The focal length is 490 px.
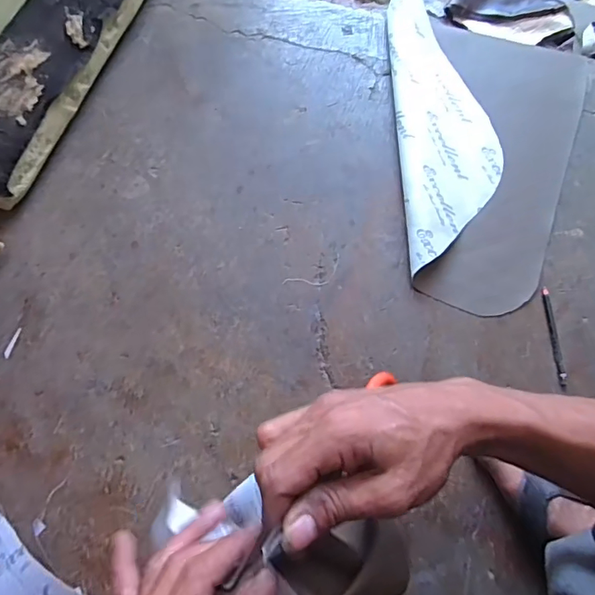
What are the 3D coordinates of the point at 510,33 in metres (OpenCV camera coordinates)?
(0.414, -0.512, 0.858)

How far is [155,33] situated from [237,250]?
15.59 inches

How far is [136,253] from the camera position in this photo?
662 millimetres

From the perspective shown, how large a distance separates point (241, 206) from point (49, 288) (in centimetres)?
26.9

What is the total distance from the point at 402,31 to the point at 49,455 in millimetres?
740

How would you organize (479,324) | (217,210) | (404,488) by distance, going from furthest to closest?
(217,210)
(479,324)
(404,488)

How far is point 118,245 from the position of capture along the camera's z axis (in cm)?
66.7

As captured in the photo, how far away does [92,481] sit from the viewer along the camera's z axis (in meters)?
0.596

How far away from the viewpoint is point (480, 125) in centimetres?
67.0

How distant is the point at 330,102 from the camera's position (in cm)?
70.5

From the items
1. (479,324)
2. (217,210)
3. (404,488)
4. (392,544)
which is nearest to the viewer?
(404,488)

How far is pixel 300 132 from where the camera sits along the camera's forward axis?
0.698m

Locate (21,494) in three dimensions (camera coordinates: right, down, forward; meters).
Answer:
(-0.304, 0.213, 0.594)

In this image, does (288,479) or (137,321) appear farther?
(137,321)

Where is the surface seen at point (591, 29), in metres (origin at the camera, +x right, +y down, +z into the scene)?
(0.518, -0.472, 0.770)

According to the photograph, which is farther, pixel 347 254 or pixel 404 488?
pixel 347 254

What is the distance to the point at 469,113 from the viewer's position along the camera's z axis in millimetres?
679

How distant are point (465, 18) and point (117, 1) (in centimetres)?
63.5

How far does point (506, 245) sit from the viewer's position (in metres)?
0.635

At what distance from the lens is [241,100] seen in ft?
2.340

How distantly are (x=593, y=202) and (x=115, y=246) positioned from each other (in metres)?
0.659

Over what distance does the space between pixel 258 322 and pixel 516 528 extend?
37.0cm
